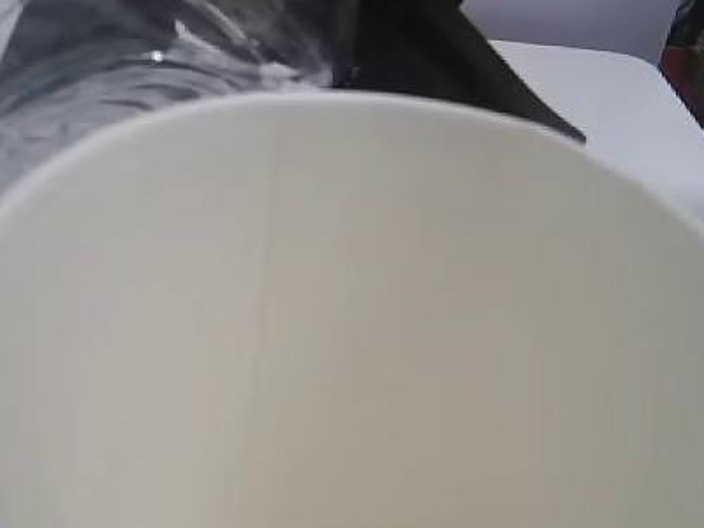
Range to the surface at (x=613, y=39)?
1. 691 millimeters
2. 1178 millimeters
1. 691 millimeters
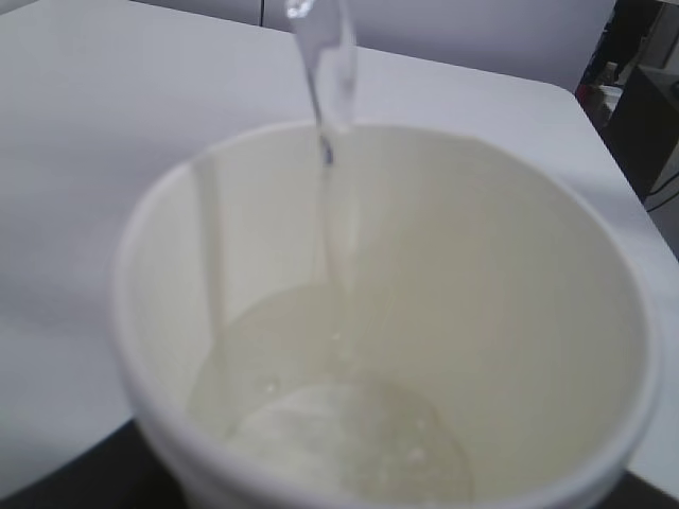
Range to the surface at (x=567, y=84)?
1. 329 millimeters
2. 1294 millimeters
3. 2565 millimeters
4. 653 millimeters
4. 653 millimeters
